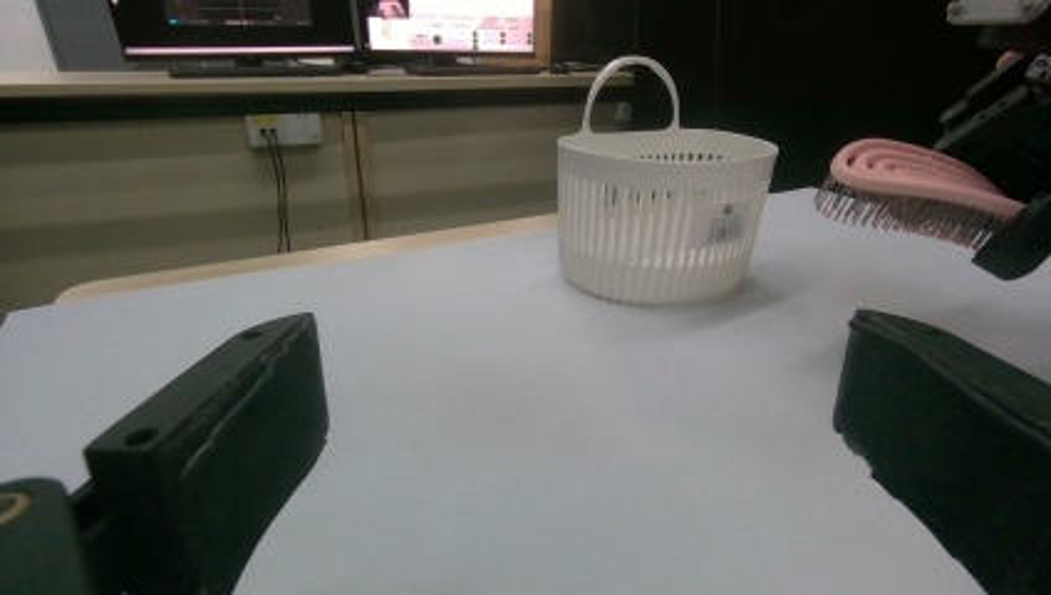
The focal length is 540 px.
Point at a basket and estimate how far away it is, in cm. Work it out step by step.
Pixel: (665, 211)
Edge pixels: (558, 161), (763, 212)
Span in pixels = √((763 - 558)² + (212 - 161)²) = 211 px
Actual span ≈ 14.5 cm
Distance from the camera = focal length × actual span / span in pixels = 540 × 14.5 / 211 = 37.1 cm
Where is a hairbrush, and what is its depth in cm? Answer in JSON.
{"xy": [915, 187], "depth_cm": 25.6}
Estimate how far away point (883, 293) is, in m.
0.403
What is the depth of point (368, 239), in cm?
156.4
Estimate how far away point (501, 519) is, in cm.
20.7
